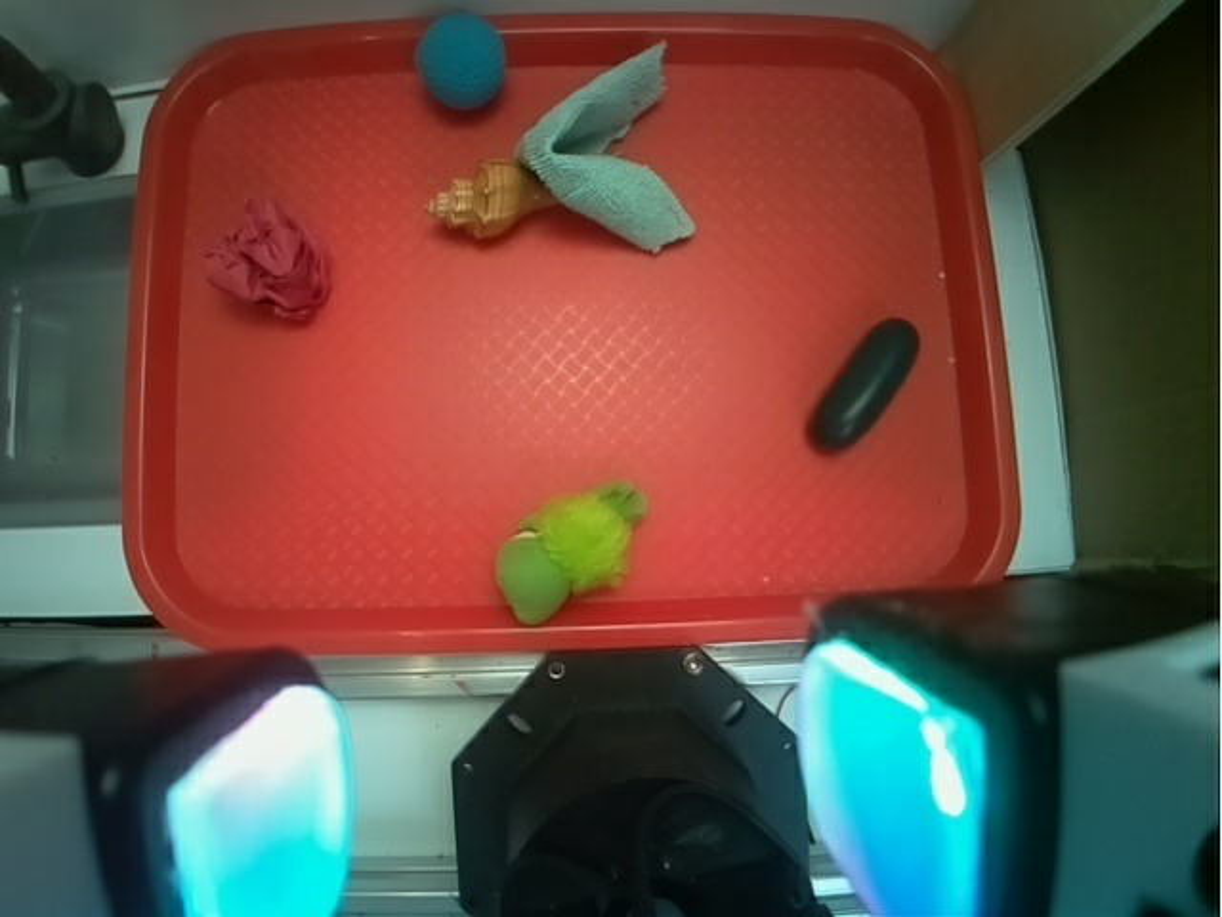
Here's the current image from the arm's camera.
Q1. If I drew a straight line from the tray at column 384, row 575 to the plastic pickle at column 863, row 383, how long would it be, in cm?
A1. 23.1 cm.

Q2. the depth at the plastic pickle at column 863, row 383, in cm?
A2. 27.6 cm.

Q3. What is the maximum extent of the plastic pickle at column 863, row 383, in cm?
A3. 7.0 cm.

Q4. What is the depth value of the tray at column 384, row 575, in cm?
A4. 28.2 cm.

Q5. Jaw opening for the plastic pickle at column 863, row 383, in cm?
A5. 2.6 cm.

